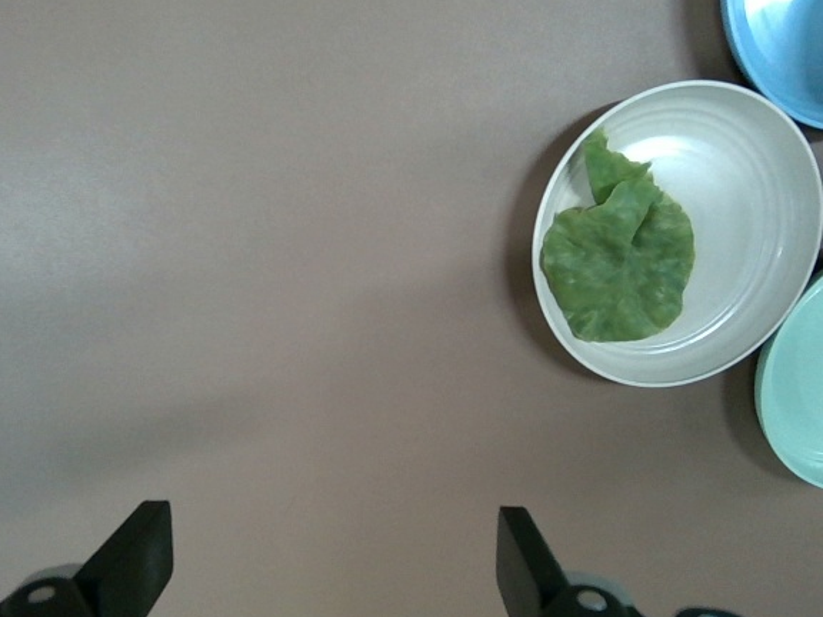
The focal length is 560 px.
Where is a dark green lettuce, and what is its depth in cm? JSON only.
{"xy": [619, 257], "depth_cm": 36.4}
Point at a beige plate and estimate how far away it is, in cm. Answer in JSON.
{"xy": [753, 162], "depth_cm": 36.2}
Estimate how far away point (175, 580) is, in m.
0.416
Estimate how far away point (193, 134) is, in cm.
33.9
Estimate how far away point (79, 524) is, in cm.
39.9
